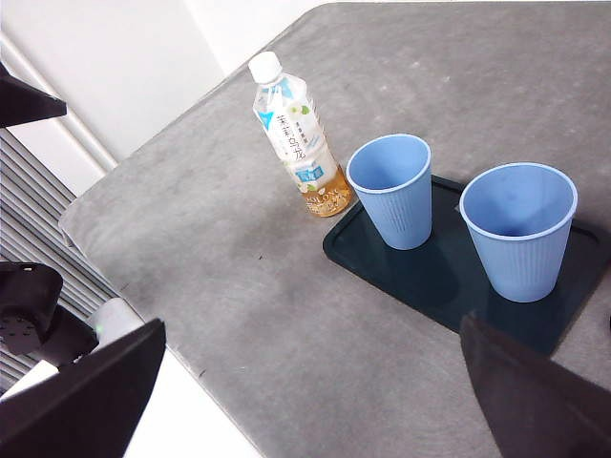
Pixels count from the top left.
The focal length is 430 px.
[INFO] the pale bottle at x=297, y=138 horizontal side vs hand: left
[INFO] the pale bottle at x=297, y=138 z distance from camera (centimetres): 45.6
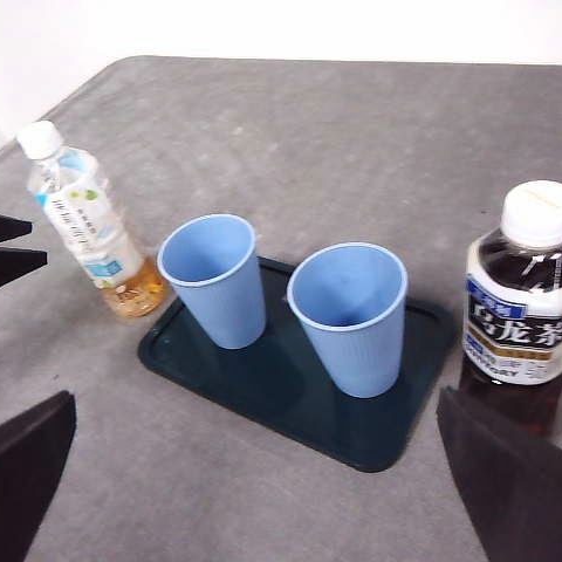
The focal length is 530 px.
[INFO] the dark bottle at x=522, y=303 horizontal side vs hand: right
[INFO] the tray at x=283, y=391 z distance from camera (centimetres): 44.4
